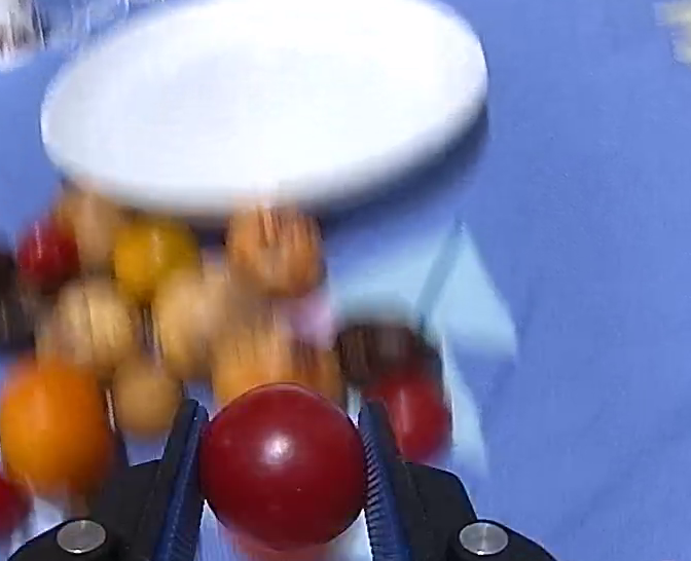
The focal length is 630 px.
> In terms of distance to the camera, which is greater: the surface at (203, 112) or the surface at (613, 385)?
the surface at (203, 112)
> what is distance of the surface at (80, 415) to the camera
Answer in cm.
19.7 cm
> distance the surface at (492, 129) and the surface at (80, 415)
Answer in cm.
26.8 cm
